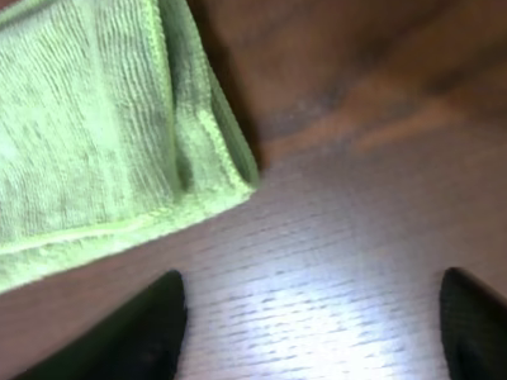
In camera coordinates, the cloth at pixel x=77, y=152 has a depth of 0.16 m.
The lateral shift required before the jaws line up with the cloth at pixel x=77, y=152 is 0.09 m left.
